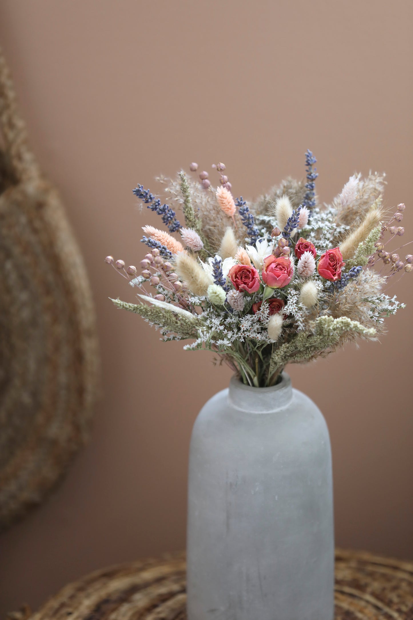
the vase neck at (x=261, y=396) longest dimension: 6.1cm
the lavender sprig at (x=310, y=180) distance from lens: 85.8cm
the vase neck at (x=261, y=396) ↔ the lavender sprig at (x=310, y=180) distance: 21.3cm
